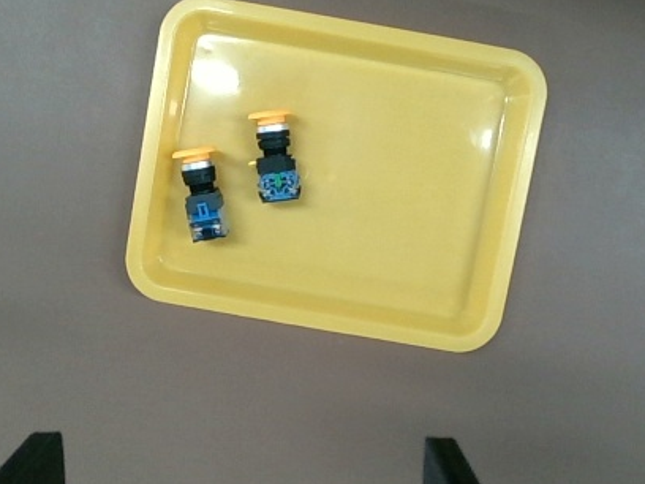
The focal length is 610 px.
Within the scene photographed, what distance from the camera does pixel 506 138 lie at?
548 mm

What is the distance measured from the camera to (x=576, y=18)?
547mm

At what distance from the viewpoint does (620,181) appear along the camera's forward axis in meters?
0.56

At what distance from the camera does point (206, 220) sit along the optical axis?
0.51 metres

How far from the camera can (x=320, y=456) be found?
0.58 m

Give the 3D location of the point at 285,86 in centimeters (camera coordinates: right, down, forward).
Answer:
(-3.4, -13.9, 54.2)

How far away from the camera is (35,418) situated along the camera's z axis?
566mm

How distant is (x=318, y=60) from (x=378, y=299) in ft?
0.73

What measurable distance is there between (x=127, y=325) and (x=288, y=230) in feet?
0.57

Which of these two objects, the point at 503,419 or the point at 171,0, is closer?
the point at 171,0

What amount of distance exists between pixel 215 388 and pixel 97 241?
17.5 centimetres

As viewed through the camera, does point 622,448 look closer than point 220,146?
No

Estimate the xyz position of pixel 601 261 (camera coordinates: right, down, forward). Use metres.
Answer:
(0.254, 0.018, 0.570)

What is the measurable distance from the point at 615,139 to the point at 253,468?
1.474 ft

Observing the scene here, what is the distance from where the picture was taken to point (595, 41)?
54.9 centimetres

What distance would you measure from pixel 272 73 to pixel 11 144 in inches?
9.70

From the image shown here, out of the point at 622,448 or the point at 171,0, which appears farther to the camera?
the point at 622,448

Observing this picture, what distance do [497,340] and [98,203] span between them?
0.39 meters

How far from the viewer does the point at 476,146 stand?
21.84 inches

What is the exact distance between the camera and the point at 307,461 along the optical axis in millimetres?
579

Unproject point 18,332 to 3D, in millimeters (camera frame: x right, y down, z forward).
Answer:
(-285, 85, 558)
